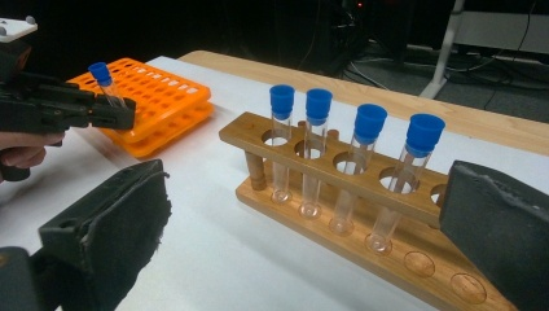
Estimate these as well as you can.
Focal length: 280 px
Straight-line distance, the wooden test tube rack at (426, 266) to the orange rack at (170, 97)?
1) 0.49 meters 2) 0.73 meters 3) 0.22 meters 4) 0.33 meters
4)
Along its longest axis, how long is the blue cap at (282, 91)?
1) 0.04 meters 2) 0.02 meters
2)
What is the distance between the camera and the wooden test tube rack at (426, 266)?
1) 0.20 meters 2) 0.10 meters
1)
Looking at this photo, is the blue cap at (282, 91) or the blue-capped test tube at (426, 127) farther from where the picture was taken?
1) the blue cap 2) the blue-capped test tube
1)
